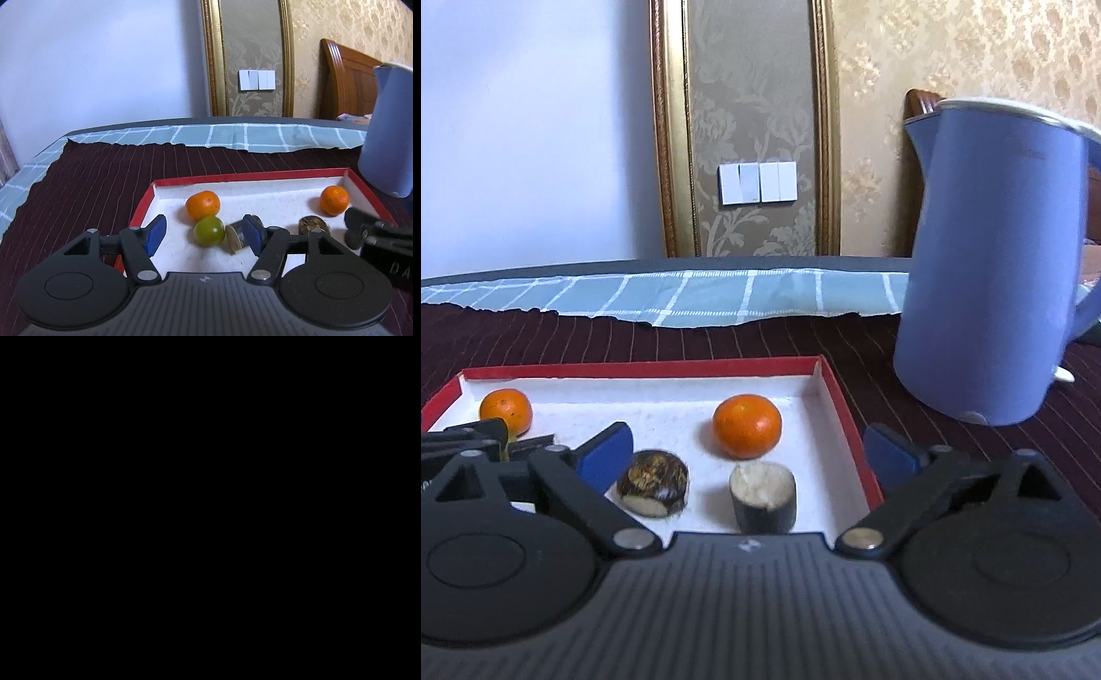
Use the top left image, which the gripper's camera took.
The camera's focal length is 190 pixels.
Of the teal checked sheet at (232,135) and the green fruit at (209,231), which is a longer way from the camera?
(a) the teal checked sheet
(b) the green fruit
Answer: (a) the teal checked sheet
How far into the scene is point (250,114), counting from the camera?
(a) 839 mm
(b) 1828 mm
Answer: (a) 839 mm
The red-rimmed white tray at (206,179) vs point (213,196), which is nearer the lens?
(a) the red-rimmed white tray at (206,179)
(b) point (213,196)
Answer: (b) point (213,196)
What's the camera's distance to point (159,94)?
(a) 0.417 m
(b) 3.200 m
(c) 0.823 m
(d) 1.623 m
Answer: (c) 0.823 m
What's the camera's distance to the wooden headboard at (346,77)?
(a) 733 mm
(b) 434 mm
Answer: (a) 733 mm
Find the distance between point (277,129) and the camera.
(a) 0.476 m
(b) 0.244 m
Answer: (a) 0.476 m
